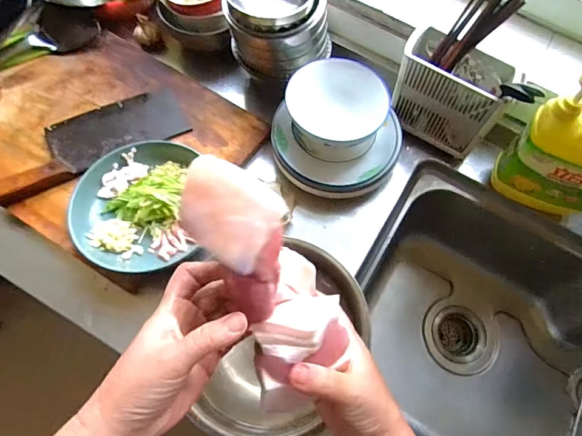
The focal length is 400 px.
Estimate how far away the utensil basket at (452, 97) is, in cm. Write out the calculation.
Opposite edges: (403, 48), (510, 101)
Actual size ≈ 18.8 cm
Size in pixels = √((510 − 403)² + (101 − 48)²) = 119 px
Distance from the camera = focal length × actual size / size in pixels = 400 × 18.8 / 119 = 63.2 cm
